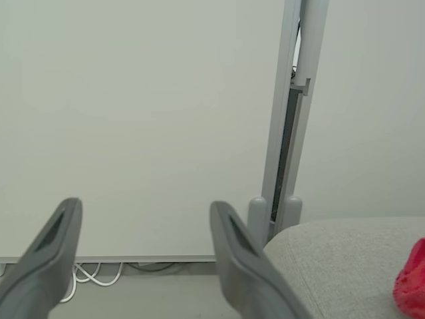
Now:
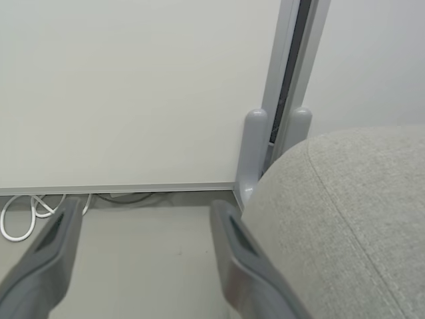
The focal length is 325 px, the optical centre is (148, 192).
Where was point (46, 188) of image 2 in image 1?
[85, 257]
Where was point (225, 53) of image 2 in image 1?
[231, 158]
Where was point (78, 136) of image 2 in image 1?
[117, 217]
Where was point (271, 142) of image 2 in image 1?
[272, 221]
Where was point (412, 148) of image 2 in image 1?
[352, 237]
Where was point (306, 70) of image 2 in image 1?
[294, 169]
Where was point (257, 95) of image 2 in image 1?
[257, 183]
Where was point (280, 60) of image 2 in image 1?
[273, 162]
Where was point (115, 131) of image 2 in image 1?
[146, 213]
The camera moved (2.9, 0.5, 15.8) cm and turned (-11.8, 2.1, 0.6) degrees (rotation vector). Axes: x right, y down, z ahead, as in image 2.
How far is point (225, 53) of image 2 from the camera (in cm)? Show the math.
Match in image 1: (231, 158)
Lens distortion: small
Corrected for the turn = (231, 158) rotated by (11.8, -2.1, -0.6) degrees = (221, 88)
Shift in y = 88 - 53 = 35 px
Pixels from centre = 88 - 192 = -104 px
Depth = (focal length × move down - pixels from centre × move ahead) / shift = (325 × 0.5 - (-104) × 15.8) / 35 = (162.5 - (-1643.2)) / 35 = 1805.7 / 35 = 51.6 cm
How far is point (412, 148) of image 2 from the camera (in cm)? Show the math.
Match in image 1: (352, 237)
Lens distortion: too large to triangulate
Estimated depth ≈ 25.2 cm
